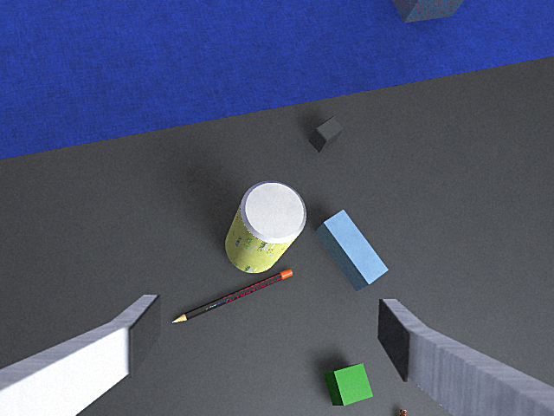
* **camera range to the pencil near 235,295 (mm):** 529
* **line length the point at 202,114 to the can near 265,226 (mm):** 1002
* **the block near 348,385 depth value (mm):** 495
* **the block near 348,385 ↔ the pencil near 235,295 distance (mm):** 155
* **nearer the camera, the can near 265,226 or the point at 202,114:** can near 265,226
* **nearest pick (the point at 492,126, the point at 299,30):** point at 492,126
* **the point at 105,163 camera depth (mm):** 561
